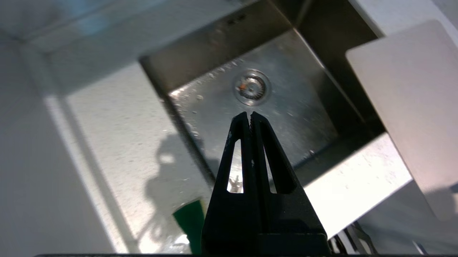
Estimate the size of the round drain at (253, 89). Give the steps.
Physical size ≈ 10.7 cm
Edges: (240, 76), (264, 100)
Size in pixels = √((264 - 240)² + (100 - 76)²) = 34 px
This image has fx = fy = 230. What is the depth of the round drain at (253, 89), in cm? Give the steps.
Depth = focal length × physical size / size in pixels = 230 × 10.7 / 34 = 72.4 cm
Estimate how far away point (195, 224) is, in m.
0.376
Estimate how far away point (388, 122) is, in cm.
48.0
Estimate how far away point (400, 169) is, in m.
0.460
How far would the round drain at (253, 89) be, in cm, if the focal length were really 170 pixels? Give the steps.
Depth = focal length × physical size / size in pixels = 170 × 10.7 / 34 = 53.5 cm
